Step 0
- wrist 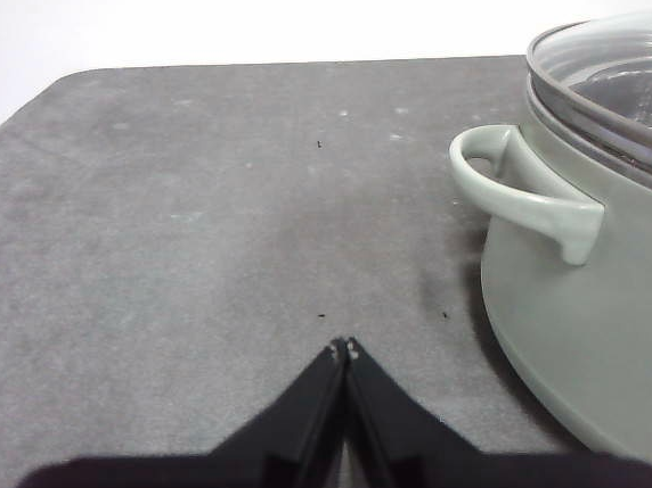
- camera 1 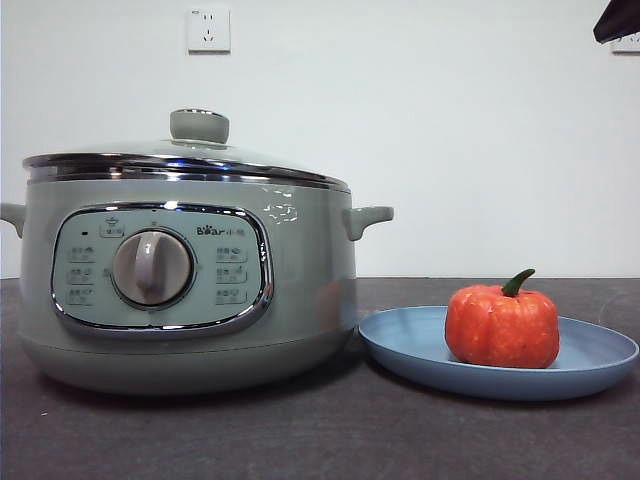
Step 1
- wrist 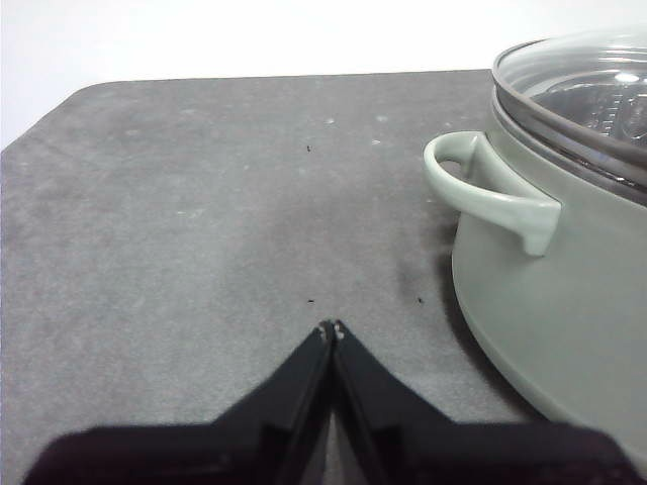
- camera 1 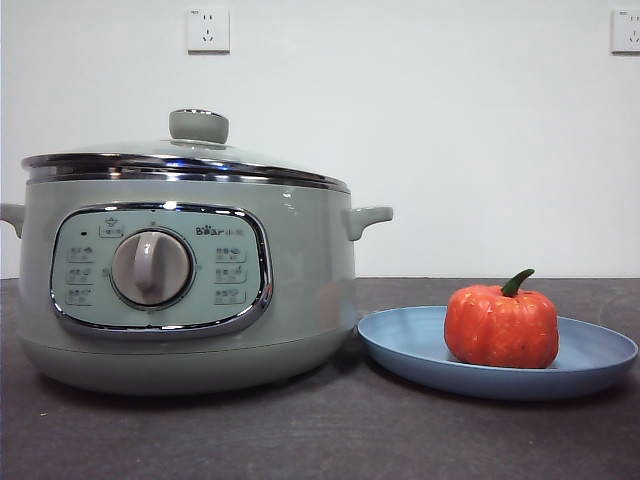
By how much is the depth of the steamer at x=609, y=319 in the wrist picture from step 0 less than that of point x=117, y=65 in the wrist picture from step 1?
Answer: 20.6 in
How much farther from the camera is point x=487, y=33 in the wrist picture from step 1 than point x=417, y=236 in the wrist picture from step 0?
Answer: 13.5 in
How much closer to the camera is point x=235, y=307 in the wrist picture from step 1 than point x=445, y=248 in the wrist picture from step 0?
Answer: 2.1 in
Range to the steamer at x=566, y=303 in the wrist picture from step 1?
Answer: 7.1 in
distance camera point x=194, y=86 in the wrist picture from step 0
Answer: 26.0 in
